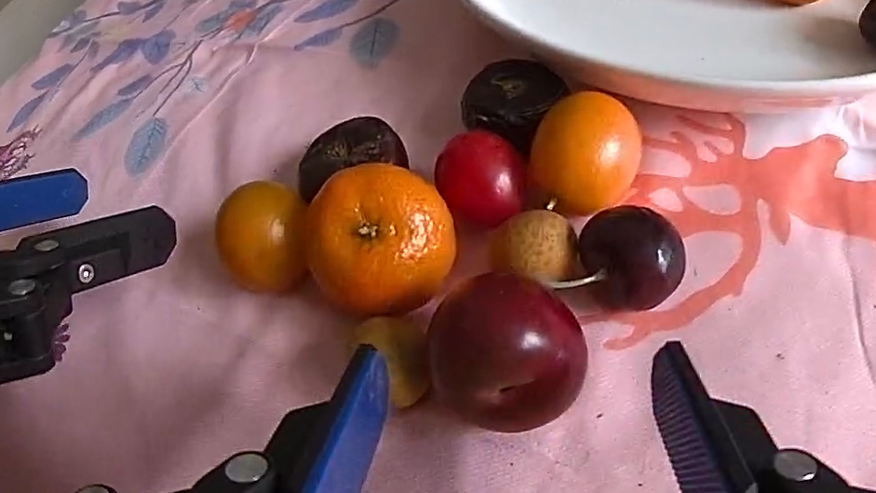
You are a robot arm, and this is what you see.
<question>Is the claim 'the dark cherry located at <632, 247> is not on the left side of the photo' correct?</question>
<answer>yes</answer>
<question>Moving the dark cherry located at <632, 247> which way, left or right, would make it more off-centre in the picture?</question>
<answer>right</answer>
